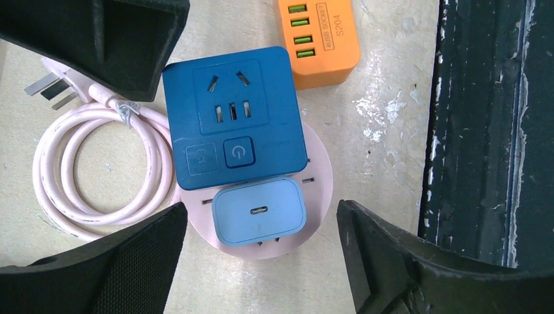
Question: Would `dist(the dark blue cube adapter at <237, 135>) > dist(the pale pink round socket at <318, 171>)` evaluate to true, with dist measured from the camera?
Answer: no

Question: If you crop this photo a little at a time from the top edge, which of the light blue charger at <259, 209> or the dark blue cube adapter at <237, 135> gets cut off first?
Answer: the dark blue cube adapter

